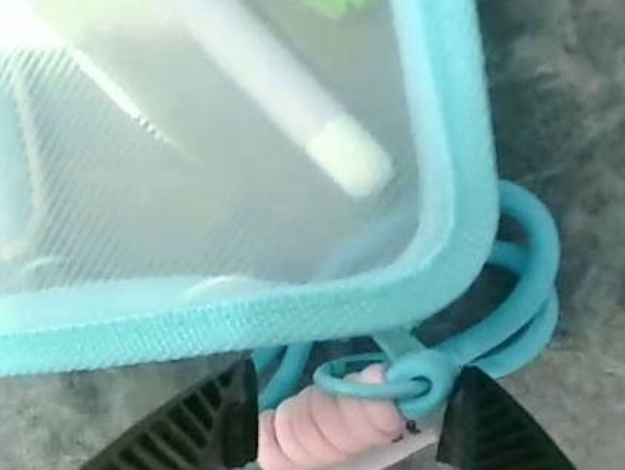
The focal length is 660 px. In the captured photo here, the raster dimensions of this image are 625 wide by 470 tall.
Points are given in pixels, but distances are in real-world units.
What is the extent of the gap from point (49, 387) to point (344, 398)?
9.4 cm

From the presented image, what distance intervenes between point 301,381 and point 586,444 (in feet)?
0.203

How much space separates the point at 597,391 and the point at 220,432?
0.249 feet

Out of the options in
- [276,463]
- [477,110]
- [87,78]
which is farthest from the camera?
[87,78]

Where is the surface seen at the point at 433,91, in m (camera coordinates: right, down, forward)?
(0.020, -0.023, 0.110)

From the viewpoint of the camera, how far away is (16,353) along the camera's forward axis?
135 millimetres

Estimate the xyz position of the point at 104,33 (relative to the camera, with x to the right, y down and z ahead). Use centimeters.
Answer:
(-4.7, -4.5, 15.3)

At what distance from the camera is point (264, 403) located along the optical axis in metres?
0.146

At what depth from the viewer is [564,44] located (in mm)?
126

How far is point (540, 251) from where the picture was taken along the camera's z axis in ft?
0.415

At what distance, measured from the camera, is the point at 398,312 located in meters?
0.115

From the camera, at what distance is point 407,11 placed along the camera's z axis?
11.1 centimetres

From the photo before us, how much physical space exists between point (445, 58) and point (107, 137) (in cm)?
8.3

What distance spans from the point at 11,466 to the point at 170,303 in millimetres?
97

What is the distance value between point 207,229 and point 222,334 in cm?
3.5

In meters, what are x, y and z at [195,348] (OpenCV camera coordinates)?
(-0.022, 0.021, 0.123)

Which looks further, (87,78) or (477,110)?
(87,78)

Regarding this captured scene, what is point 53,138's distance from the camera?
0.159 m

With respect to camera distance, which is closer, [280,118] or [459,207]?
[459,207]

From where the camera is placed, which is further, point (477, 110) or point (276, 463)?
point (276, 463)

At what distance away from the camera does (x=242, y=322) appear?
12.1 centimetres

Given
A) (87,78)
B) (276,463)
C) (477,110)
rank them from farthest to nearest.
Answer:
(87,78) → (276,463) → (477,110)

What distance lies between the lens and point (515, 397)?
0.137m
